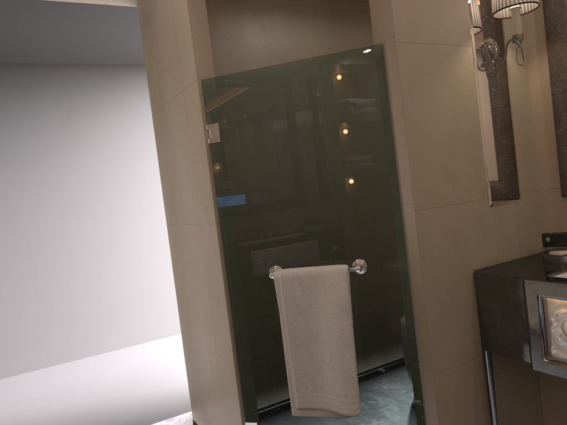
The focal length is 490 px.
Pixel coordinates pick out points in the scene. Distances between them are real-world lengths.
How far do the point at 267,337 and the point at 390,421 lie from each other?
1482 millimetres

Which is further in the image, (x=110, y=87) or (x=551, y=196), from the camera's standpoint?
(x=110, y=87)

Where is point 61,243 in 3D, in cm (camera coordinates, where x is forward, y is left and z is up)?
(437, 197, -27)

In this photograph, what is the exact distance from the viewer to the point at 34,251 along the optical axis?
4263mm

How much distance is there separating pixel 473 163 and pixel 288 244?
3.42m

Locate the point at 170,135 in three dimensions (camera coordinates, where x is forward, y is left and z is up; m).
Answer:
(2.56, 0.59, 0.40)

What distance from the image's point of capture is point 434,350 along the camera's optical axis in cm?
191

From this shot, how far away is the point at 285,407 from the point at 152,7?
3.92m

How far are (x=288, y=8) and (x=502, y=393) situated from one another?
2.46m

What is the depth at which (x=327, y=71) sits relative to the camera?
5461 mm

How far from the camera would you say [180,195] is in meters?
2.54

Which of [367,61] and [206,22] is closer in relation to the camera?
[206,22]

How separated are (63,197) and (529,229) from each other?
377cm

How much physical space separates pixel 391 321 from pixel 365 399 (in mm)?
791

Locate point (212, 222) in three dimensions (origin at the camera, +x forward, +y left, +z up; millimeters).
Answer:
(2186, 317, -43)

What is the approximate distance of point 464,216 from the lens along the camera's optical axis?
78.7 inches

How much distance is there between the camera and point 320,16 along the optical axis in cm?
320

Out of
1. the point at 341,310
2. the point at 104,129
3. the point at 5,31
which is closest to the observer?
the point at 341,310

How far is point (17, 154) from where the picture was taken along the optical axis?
4.22m

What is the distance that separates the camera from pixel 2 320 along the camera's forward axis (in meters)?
4.14

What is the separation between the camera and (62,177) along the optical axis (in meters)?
4.38

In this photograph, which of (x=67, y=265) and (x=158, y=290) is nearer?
(x=67, y=265)

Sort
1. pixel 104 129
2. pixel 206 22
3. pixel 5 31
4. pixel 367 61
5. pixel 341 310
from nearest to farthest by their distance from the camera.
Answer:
1. pixel 341 310
2. pixel 206 22
3. pixel 5 31
4. pixel 104 129
5. pixel 367 61
